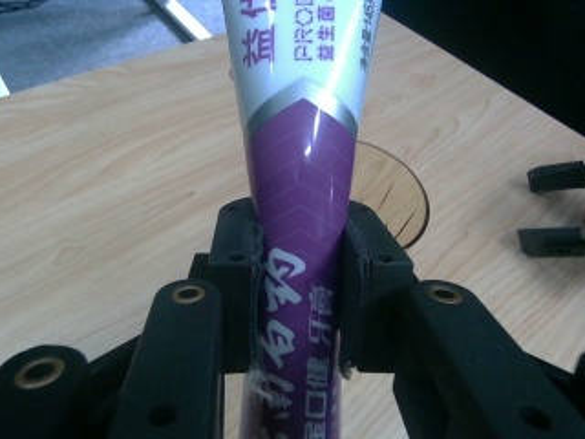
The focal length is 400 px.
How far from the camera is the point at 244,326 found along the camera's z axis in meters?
0.078

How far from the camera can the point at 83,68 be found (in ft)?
4.311

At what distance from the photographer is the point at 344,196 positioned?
9.1 cm

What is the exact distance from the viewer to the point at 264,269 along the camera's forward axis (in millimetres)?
90

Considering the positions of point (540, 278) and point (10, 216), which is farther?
point (540, 278)

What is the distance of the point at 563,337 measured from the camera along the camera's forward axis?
29.6cm

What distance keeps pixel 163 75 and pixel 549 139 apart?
1.335ft

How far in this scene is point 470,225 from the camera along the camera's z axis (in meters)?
0.344

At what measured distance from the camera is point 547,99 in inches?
44.23

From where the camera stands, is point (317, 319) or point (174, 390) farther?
point (317, 319)

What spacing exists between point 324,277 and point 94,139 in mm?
307

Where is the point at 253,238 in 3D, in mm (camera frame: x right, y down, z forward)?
(-9, 4, 85)

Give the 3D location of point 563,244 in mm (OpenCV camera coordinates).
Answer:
(199, 18, 310)

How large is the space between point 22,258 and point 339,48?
26.2 centimetres

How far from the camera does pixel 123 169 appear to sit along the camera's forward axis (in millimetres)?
313

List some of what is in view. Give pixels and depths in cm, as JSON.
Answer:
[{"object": "single purple-and-white toothpaste tube", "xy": [298, 138], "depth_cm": 8.6}]

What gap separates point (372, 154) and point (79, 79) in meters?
0.307
